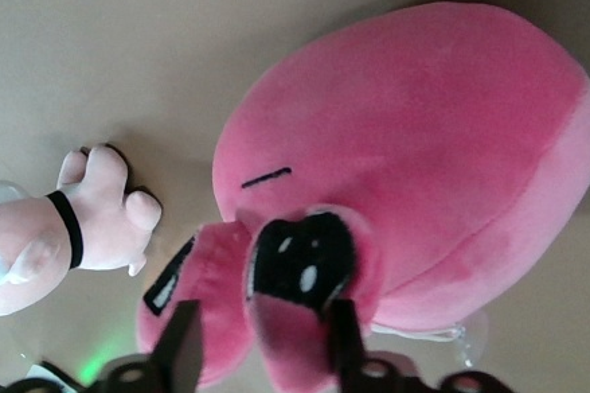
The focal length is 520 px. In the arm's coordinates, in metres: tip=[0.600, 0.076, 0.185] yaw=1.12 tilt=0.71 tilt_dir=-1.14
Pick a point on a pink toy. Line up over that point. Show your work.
Pink toy: pixel (401, 167)
Spot straight below the gripper: (264, 326)
Offset right in the image ≈ 0.022 m
Offset up in the image ≈ 0.034 m
Image right, in the arm's axes = (cos(yaw), sin(yaw)) = (cos(1.12), sin(1.12)) = (0.436, 0.900)
Image up, in the arm's axes = (-sin(yaw), cos(yaw)) = (-0.900, 0.436)
Move = offset right × image right + offset up × image up = 0.022 × (0.436, 0.900) + 0.034 × (-0.900, 0.436) = (-0.021, 0.035) m
Goal = tip + move = (0.600, 0.076) + (-0.021, 0.035) = (0.579, 0.111) m
Distance to move = √((-0.021)² + 0.035²) = 0.041 m
Already lined up (within 0.02 m)? 0.041 ≥ 0.02, so no
